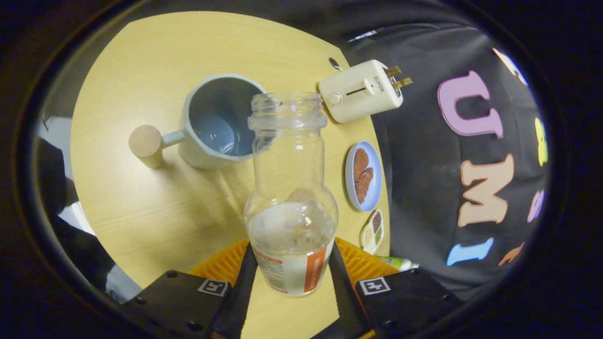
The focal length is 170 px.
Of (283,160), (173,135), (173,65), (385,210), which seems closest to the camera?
(283,160)

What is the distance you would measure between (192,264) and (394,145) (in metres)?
0.882

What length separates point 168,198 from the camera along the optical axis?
16.5cm

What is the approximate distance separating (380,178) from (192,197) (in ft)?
1.666

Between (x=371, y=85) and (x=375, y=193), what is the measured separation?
349mm

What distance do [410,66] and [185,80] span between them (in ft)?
2.846

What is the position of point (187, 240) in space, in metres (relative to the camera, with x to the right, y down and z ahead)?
(-0.147, 0.105, 0.173)

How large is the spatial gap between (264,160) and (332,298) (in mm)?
521

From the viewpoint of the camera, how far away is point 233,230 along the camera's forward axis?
0.717 feet

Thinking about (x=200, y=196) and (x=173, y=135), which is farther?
(x=200, y=196)

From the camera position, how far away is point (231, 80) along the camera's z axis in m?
0.136

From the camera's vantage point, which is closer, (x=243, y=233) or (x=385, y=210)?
(x=243, y=233)

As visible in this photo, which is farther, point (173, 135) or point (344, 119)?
point (344, 119)

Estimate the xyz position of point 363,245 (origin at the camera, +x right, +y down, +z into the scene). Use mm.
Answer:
(184, 257, 449)

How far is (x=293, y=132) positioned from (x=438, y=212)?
0.871 m

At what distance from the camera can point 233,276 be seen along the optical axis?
0.079m

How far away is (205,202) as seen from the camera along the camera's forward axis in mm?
199

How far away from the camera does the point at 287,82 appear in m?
0.336

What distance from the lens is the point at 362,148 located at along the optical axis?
1.524 ft

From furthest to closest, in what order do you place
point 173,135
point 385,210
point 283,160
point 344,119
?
point 385,210, point 344,119, point 173,135, point 283,160

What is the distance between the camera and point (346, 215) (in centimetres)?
41.2

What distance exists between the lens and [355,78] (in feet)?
1.026

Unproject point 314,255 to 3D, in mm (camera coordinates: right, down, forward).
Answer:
(8, 61, 95)
